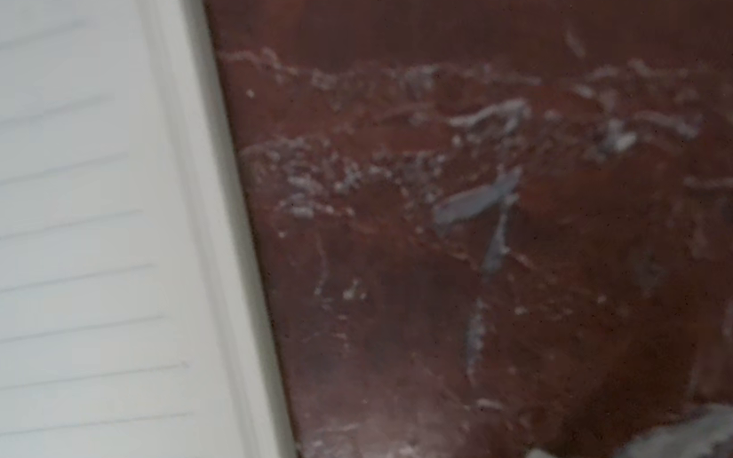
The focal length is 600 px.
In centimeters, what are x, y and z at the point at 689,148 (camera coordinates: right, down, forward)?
(4.0, -0.9, 7.5)

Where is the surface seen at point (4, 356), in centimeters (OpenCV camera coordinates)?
(-7.1, 2.4, 12.0)

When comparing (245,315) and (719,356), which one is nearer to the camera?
(719,356)

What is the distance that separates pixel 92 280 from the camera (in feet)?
0.36

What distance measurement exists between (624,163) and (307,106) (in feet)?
0.15

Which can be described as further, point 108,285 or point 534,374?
point 108,285

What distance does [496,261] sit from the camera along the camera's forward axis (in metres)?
0.09

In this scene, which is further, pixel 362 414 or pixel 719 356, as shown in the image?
pixel 362 414

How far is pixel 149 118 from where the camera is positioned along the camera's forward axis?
101 millimetres

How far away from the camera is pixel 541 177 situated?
0.08m

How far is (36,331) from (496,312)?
0.288 feet

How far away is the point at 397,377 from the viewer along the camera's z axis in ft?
0.30

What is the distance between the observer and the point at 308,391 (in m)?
0.10

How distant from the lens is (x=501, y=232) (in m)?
0.08

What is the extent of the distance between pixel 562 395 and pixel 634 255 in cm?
2.1

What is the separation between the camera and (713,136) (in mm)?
74

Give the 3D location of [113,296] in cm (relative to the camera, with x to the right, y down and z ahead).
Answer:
(-4.5, 1.2, 10.9)

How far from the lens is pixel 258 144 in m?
0.10

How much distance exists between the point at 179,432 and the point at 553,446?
0.07 m

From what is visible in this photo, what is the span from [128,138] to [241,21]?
1.05 inches

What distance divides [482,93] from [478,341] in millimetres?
32
